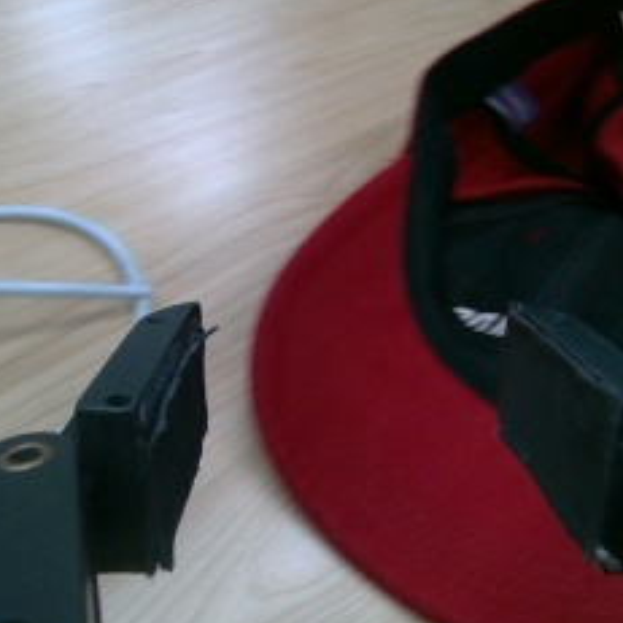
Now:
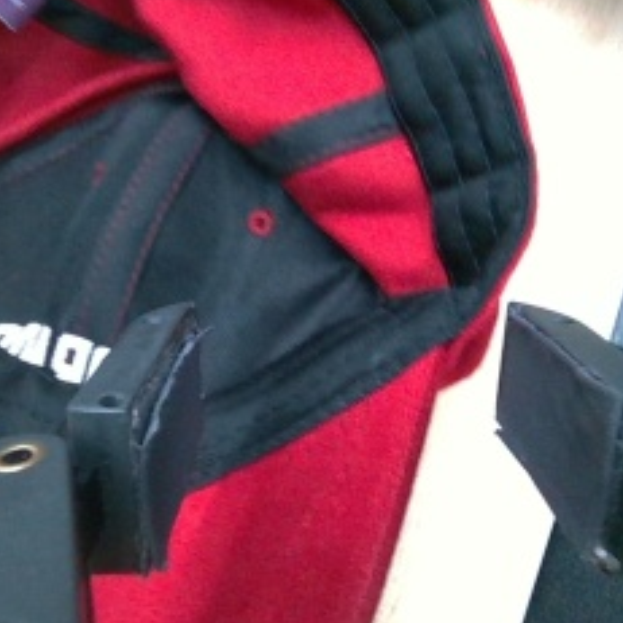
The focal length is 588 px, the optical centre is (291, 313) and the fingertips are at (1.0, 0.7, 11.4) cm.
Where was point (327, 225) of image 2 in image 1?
out of view
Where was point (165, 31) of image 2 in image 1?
[621, 163]
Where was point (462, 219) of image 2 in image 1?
out of view
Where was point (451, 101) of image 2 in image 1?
out of view
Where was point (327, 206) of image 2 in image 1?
out of view
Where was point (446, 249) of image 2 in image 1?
out of view
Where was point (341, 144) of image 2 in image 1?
out of view
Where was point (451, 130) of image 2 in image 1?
out of view
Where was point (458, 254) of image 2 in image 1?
out of view
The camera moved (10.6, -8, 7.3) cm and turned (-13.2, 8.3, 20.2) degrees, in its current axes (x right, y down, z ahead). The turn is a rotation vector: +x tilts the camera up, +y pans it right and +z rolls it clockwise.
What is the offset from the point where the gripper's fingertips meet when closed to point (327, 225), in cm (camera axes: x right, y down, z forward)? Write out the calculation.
Same point in image 1: out of view, so can't triangulate
Depth ≈ 17.3 cm
Right of the camera = (x - centre x) * depth / focal length = (327 - 291) * 17.3 / 588 = 1.1 cm
Down from the camera = (y - centre y) * depth / focal length = (225 - 313) * 17.3 / 588 = -2.6 cm
From the fingertips = (right, down, depth) - fingertips = (1.1, -2.6, 17.3) - (1.0, 0.7, 11.4) = (0.1, -3.3, 5.9) cm
Would closing now pinch that exact spot? no
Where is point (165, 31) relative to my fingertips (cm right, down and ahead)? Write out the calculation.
Same point in image 1: (621, 163)
Lens distortion: small
Corrected for the turn = (621, 163) rotated by (13.2, -8.3, -20.2) degrees = (450, -75)
Shift in x = 450 - 165 = 285 px
Pixels from centre = 450 - 291 = 159 px
Depth = (focal length * move right - pixels from centre * move ahead) / shift = (588 * 10.6 - 159 * 7.3) / 285 = (6232.8 - 1160.7) / 285 = 5072.1 / 285 = 17.8 cm
Right of the camera = (x - centre x) * depth / focal length = (165 - 291) * 17.8 / 588 = -3.8 cm
Down from the camera = (y - centre y) * depth / focal length = (31 - 313) * 17.8 / 588 = -8.5 cm
From the fingertips = (right, down, depth) - fingertips = (-3.8, -8.5, 17.8) - (1.0, 0.7, 11.4) = (-4.8, -9.2, 6.4) cm
Would closing now pinch that exact spot? no
